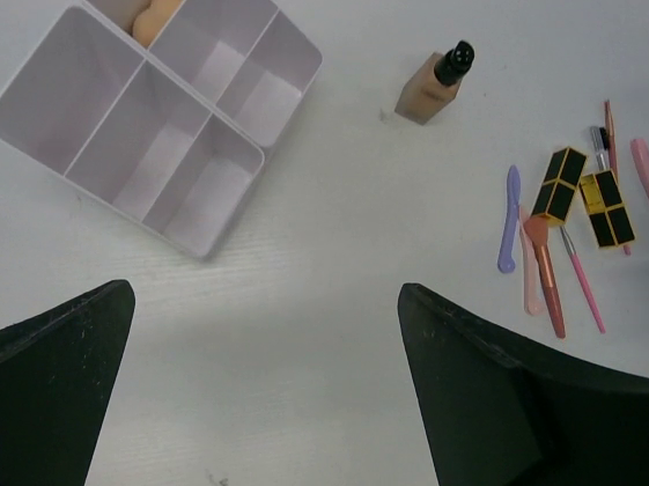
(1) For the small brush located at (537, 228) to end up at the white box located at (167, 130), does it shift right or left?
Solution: left
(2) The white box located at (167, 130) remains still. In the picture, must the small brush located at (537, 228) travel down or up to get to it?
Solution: up
